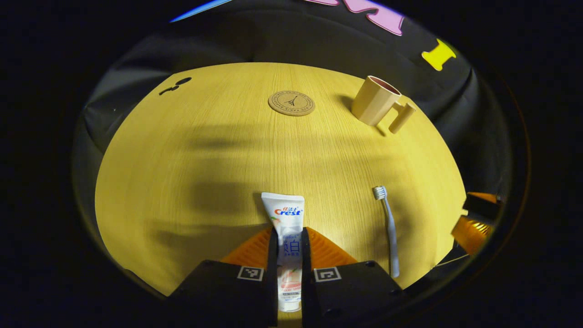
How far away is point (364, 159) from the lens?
0.216 meters

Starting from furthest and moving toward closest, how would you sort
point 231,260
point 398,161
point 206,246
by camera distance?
point 398,161, point 206,246, point 231,260

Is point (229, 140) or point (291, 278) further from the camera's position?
point (229, 140)

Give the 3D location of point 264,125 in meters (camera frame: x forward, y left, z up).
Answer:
(0.217, 0.042, 0.078)

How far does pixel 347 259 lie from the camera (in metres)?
0.079

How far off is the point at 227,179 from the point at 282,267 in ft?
0.415

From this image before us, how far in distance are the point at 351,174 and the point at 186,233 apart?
23.6 cm

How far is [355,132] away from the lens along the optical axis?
0.247 meters

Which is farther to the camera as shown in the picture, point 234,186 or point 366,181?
point 366,181

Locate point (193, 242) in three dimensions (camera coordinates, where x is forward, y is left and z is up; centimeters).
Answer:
(11.8, 11.1, -9.5)

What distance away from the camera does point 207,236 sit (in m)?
0.126

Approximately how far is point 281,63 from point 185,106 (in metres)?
0.365

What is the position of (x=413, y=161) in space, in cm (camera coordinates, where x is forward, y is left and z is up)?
(24.5, -27.7, 1.7)

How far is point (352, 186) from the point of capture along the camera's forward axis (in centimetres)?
18.8

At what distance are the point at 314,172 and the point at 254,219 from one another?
3.94 inches

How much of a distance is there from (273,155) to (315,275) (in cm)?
16.2

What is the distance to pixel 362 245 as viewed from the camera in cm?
14.8

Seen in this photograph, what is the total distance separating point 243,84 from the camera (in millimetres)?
276

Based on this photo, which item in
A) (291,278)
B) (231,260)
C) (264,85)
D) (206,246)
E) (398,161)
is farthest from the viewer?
(264,85)

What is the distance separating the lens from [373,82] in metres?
0.190

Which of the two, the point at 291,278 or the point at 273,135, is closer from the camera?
the point at 291,278

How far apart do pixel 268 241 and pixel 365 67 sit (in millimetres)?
627

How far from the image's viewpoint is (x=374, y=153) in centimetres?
22.8
